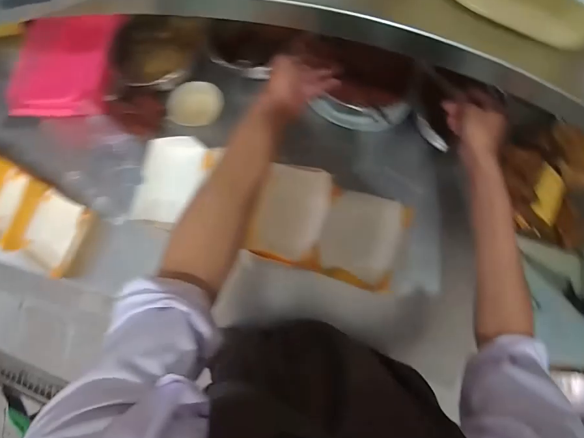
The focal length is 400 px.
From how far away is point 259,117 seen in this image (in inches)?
19.38

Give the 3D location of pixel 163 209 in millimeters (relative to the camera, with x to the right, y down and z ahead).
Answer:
(-225, -19, 683)

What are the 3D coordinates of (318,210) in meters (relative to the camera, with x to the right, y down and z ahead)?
(0.042, -0.014, 0.638)

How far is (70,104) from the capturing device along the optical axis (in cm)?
66.9

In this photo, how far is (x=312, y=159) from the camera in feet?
2.651

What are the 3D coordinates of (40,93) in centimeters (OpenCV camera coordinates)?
(-49.8, -27.9, 67.6)

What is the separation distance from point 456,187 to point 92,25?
2.581ft

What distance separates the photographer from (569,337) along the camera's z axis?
0.655 metres

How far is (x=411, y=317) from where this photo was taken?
2.687ft

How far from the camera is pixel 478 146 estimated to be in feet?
1.557

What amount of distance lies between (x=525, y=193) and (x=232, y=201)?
570mm

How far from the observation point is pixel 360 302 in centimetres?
131.6

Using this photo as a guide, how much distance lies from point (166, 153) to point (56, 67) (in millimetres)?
323

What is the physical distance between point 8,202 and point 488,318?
84.3cm

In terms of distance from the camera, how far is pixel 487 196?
1.516 ft

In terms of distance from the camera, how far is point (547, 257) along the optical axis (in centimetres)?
68.0
